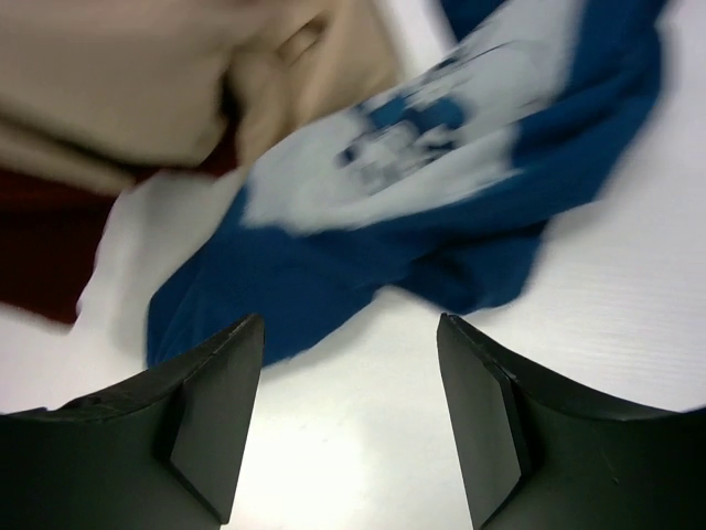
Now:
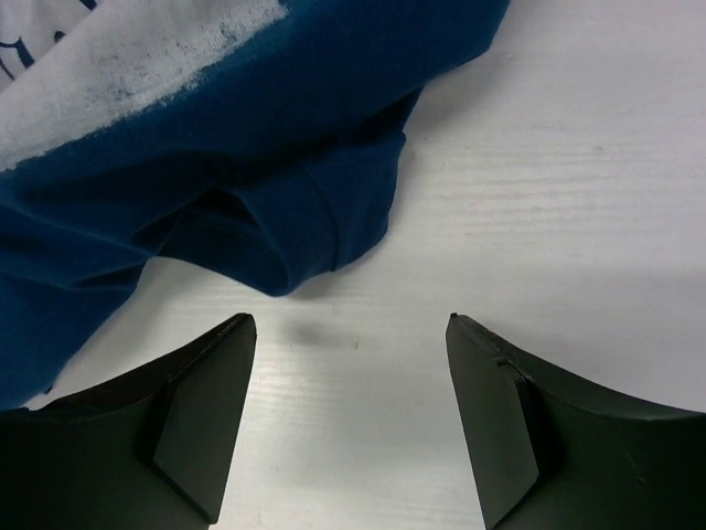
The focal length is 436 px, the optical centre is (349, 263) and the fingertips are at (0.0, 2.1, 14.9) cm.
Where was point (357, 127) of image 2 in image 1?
[520, 230]
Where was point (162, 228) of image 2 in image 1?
[410, 265]
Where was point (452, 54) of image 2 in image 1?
[583, 199]
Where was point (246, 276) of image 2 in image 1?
[445, 301]
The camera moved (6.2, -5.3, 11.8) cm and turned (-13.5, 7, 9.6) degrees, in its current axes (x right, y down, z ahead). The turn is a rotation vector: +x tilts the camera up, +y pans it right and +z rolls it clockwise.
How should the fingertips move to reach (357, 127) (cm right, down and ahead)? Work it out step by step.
Match in image 1: (520, 230)
Lens distortion: small
Without the rotation = (520, 230) rotated by (13.5, -7, -9.6) degrees = (452, 102)
Disparity in x = 452 - 357 = 95 px
Pixels from centre = 452 - 349 = 103 px
Depth = (focal length * move right - pixels from centre * move ahead) / disparity = (436 * 6.2 - 103 * 11.8) / 95 = (2703.2 - 1215.4) / 95 = 1487.8 / 95 = 15.7 cm
Right of the camera = (x - centre x) * depth / focal length = (357 - 349) * 15.7 / 436 = 0.3 cm
Down from the camera = (y - centre y) * depth / focal length = (127 - 263) * 15.7 / 436 = -4.9 cm
Offset = (right, down, depth) - fingertips = (0.3, -4.9, 15.7) - (0.0, 2.1, 14.9) = (0.3, -7.0, 0.8) cm
Would closing now pinch that exact spot? no
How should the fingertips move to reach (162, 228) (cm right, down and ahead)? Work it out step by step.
Match in image 1: (410, 265)
Lens distortion: small
Without the rotation = (410, 265) rotated by (13.5, -7, -9.6) degrees = (348, 155)
Disparity in x = 348 - 162 = 186 px
Pixels from centre = 348 - 349 = -1 px
Depth = (focal length * move right - pixels from centre * move ahead) / disparity = (436 * 6.2 - (-1) * 11.8) / 186 = (2703.2 - (-11.8)) / 186 = 2715 / 186 = 14.6 cm
Right of the camera = (x - centre x) * depth / focal length = (162 - 349) * 14.6 / 436 = -6.3 cm
Down from the camera = (y - centre y) * depth / focal length = (228 - 263) * 14.6 / 436 = -1.2 cm
Offset = (right, down, depth) - fingertips = (-6.3, -1.2, 14.6) - (0.0, 2.1, 14.9) = (-6.3, -3.3, -0.3) cm
Would closing now pinch that exact spot? no
